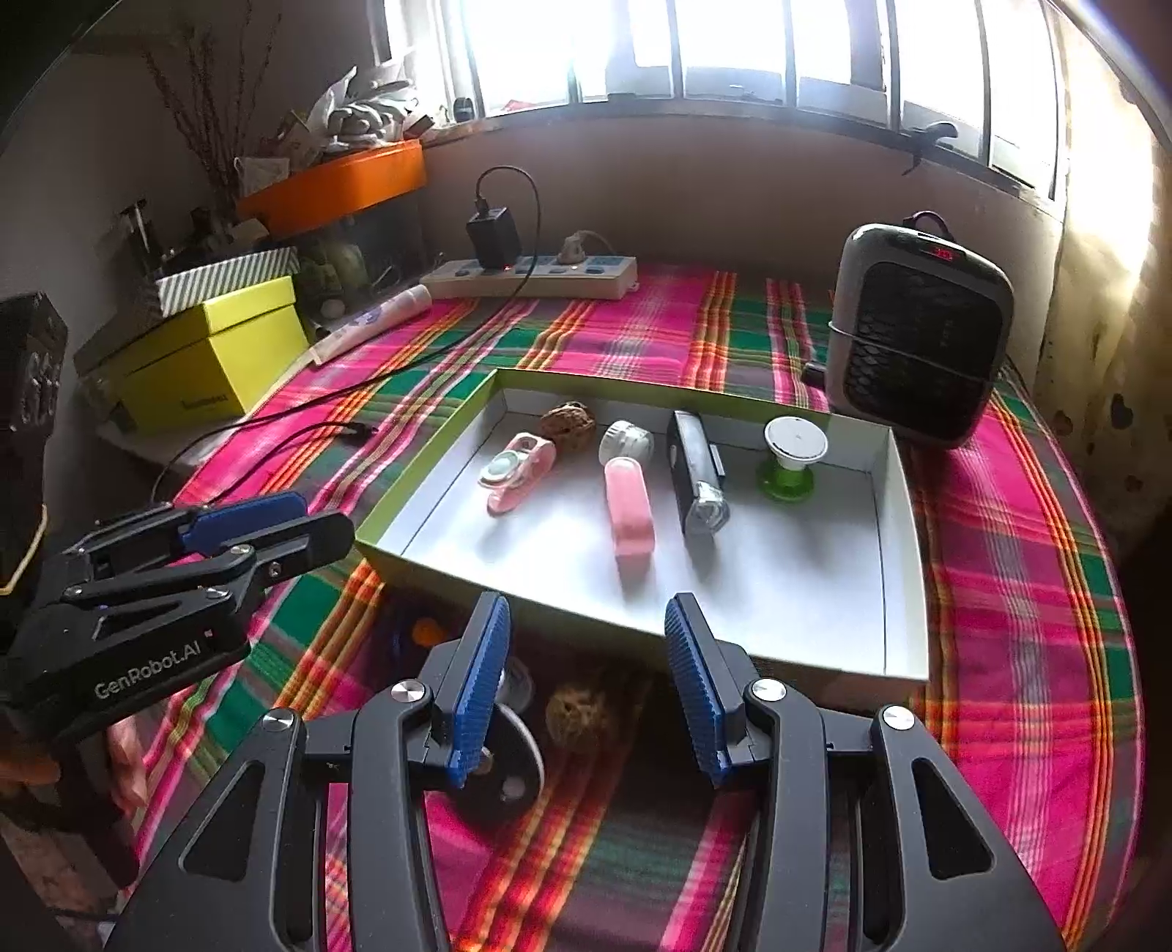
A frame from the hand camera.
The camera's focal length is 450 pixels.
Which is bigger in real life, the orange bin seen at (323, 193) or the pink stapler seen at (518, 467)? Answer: The orange bin
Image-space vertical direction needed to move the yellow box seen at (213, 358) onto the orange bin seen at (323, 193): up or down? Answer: Up
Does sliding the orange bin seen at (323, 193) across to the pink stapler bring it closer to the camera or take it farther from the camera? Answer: Closer
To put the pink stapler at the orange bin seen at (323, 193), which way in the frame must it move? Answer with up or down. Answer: Up
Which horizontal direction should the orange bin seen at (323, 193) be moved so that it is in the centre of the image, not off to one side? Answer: Right
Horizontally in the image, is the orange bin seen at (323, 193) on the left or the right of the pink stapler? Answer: Left
